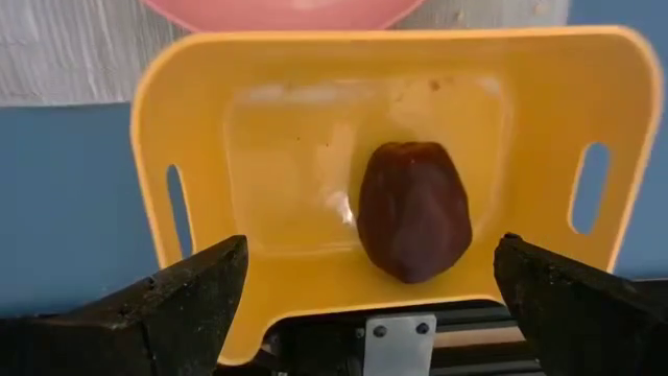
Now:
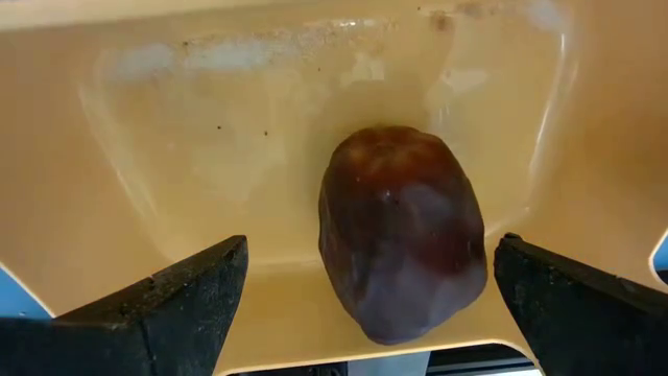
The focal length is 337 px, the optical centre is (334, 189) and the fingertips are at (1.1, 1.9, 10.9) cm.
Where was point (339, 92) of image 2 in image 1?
[375, 122]
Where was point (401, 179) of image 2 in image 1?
[420, 156]
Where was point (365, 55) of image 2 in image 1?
[392, 101]
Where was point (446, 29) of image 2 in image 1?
[437, 90]
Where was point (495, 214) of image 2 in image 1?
[477, 213]
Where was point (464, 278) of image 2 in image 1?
[459, 232]
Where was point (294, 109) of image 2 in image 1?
[346, 131]
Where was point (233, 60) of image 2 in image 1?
[315, 97]
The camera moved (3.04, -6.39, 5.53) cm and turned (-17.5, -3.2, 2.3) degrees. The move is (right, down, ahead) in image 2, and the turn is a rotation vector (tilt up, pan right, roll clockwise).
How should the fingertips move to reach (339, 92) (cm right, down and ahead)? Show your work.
In image 1: (375, 122)
Lens distortion: small
With the camera's turn undone = (375, 122) rotated by (17.5, 3.2, -2.3) degrees = (395, 1)
Parallax in y = 1 − 92 = -91 px
Pixels from centre = 1 − 189 = -188 px
Depth = (focal length × move down − pixels from centre × move ahead) / parallax = (337 × (-6.39) − (-188) × 5.53) / (-91) = (-2153.43 − (-1039.64)) / (-91) = -1113.79 / (-91) = 12.2 cm
Right of the camera = (x − centre x) × depth / focal length = (339 − 334) × 12.2 / 337 = 0.2 cm
Down from the camera = (y − centre y) × depth / focal length = (92 − 189) × 12.2 / 337 = -3.5 cm
From the fingertips = (right, down, depth) − fingertips = (0.2, -3.5, 12.2) − (1.1, 1.9, 10.9) = (-0.9, -5.4, 1.3) cm
Between the fingers? no
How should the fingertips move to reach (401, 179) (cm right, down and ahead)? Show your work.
In image 1: (420, 156)
Lens distortion: small
With the camera's turn undone = (420, 156) rotated by (17.5, 3.2, -2.3) degrees = (445, 39)
Parallax in y = 39 − 179 = -140 px
Pixels from centre = 39 − 189 = -150 px
Depth = (focal length × move down − pixels from centre × move ahead) / parallax = (337 × (-6.39) − (-150) × 5.53) / (-140) = (-2153.43 − (-829.5)) / (-140) = -1323.93 / (-140) = 9.5 cm
Right of the camera = (x − centre x) × depth / focal length = (401 − 334) × 9.5 / 337 = 1.9 cm
Down from the camera = (y − centre y) × depth / focal length = (179 − 189) × 9.5 / 337 = -0.3 cm
From the fingertips = (right, down, depth) − fingertips = (1.9, -0.3, 9.5) − (1.1, 1.9, 10.9) = (0.8, -2.2, -1.4) cm
Between the fingers? no
